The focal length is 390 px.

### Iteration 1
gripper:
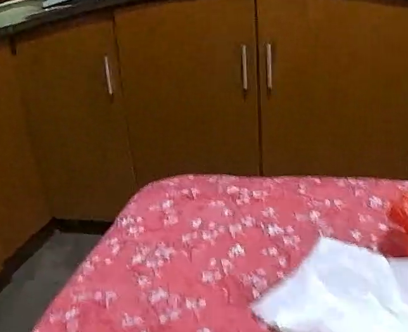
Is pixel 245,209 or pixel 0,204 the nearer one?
Pixel 245,209
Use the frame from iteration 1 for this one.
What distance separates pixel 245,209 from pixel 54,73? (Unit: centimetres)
About 96.7 centimeters
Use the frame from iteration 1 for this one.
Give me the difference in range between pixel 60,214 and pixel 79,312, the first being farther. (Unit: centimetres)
About 106.4 centimeters

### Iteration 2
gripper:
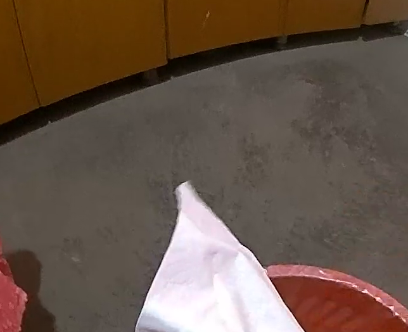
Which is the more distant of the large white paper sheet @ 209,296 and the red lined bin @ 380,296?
The red lined bin
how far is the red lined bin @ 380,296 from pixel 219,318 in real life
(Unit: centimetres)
About 26.3 centimeters
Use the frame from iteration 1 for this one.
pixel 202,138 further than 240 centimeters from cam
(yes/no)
No
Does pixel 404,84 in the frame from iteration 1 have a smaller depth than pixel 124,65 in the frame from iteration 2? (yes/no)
Yes
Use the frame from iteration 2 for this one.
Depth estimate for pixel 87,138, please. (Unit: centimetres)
About 97.2 centimeters
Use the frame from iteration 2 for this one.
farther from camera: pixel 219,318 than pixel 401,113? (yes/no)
No
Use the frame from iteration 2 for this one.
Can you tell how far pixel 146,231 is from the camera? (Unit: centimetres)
About 73.7 centimeters
